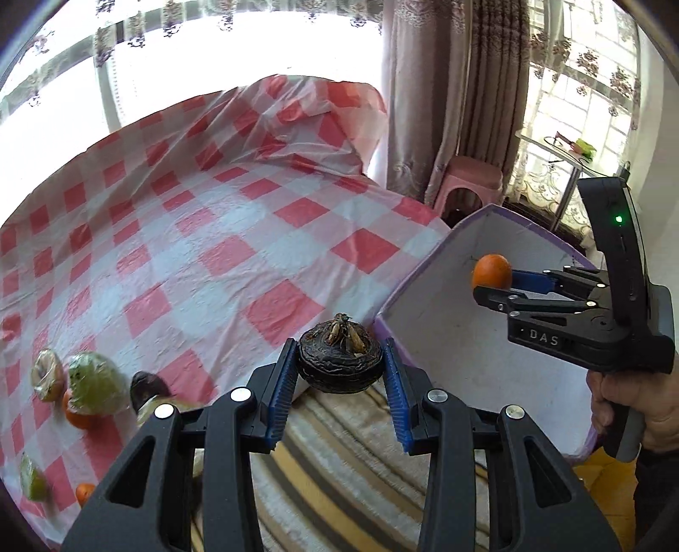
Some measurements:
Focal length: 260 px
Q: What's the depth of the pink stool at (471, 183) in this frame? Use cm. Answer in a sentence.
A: The pink stool at (471, 183) sits 100.4 centimeters from the camera.
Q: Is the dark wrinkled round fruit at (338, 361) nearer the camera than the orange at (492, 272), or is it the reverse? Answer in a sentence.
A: Between the dark wrinkled round fruit at (338, 361) and the orange at (492, 272), the one closer to the camera is the dark wrinkled round fruit.
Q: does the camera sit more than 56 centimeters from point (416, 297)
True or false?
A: false
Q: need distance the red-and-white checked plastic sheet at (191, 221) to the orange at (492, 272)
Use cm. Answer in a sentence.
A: A string stretched from the red-and-white checked plastic sheet at (191, 221) to the orange at (492, 272) would measure 38.7 centimeters.
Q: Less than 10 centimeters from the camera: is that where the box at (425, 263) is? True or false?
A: false
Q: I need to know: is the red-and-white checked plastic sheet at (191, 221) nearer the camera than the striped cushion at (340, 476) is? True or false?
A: false
